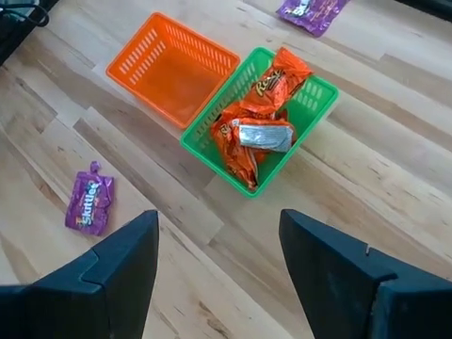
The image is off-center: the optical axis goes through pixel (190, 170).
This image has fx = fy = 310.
quick one: x, y, z of the orange-red candy packet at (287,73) from the camera in centimeters? axes x right, y down, z forward.
(10.0, -10.8, 34.1)
